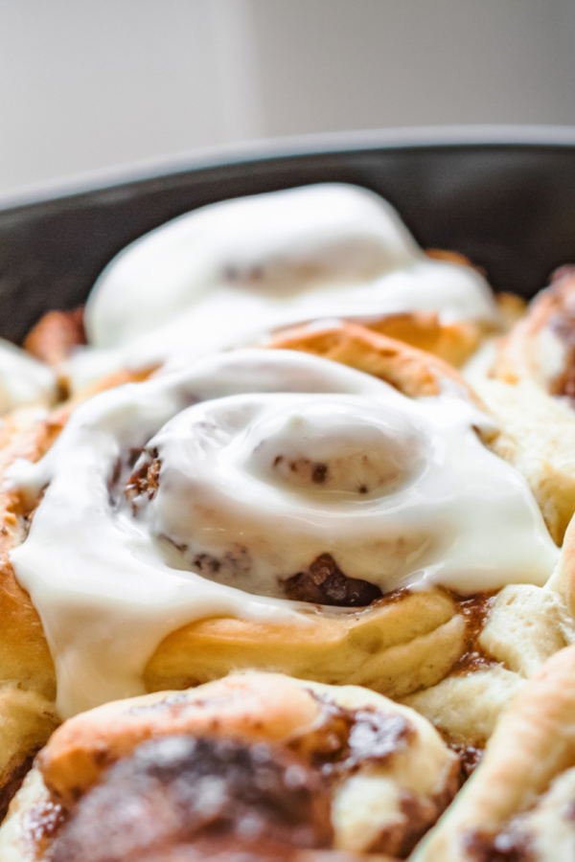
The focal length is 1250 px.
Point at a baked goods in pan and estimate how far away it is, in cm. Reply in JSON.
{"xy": [268, 283], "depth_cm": 24.9}
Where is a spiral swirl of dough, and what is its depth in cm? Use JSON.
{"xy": [257, 507], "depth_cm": 16.9}
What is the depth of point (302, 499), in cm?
17.2
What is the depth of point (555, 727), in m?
0.142
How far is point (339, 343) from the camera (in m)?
0.205
